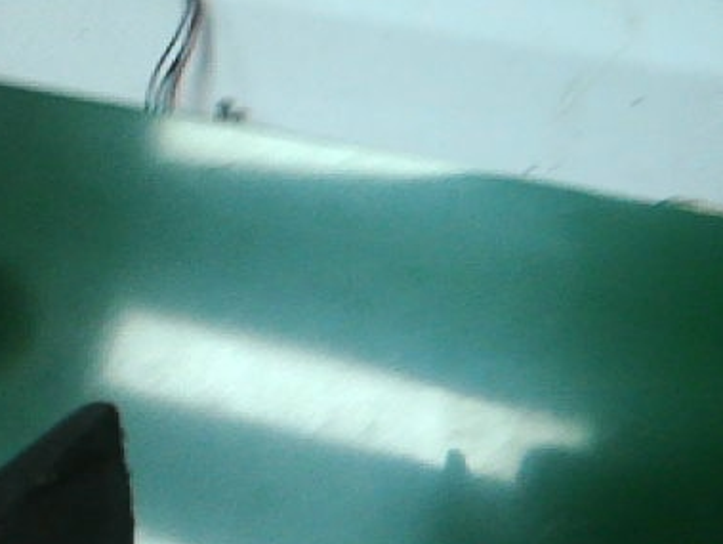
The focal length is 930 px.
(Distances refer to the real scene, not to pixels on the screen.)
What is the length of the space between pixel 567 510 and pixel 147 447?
117 millimetres

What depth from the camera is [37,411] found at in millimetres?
283

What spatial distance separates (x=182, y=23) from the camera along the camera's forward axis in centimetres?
37.3

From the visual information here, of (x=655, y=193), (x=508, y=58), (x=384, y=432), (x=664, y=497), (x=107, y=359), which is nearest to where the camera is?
(x=664, y=497)

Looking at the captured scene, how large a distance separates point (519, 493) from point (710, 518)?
1.87 inches

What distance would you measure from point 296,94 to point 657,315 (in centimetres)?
17.1

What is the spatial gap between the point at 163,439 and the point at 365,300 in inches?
2.69

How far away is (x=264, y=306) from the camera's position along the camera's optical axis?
0.893 ft

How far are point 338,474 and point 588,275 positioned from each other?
86 mm

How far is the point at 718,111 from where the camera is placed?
1.039 ft

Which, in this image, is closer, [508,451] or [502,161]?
[508,451]

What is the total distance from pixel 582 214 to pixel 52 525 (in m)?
0.19

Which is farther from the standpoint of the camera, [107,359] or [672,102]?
[672,102]

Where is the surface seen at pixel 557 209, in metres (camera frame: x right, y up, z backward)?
(0.055, 0.017, -0.256)

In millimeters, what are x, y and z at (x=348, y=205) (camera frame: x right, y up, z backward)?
(-4, 19, -271)

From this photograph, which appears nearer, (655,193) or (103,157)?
(103,157)

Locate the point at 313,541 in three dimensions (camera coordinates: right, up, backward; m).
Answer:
(-0.012, -0.071, -0.255)

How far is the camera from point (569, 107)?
0.33 metres

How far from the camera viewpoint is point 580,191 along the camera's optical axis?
0.837ft

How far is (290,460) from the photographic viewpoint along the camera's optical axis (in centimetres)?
26.1

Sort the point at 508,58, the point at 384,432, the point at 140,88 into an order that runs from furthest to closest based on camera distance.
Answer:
the point at 140,88 → the point at 508,58 → the point at 384,432

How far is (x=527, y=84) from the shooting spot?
0.34 m

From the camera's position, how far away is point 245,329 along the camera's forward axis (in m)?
0.27
